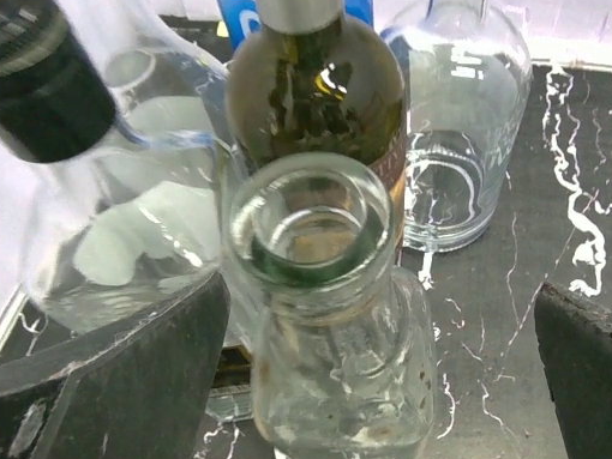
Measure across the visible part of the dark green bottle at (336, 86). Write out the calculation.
Real span ≈ 6.6 cm
Edges: (228, 86), (402, 86)
Span in the image = 402 - 228 = 174 px
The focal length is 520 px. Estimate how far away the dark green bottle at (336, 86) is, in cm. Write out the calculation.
Distance from the camera = focal length × real span / span in the image = 520 × 6.6 / 174 = 19.7 cm
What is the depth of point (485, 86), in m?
0.279
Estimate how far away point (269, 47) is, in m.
0.179
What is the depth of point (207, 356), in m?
0.135
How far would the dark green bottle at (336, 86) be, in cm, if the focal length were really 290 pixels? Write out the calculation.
Distance from the camera = focal length × real span / span in the image = 290 × 6.6 / 174 = 11.0 cm
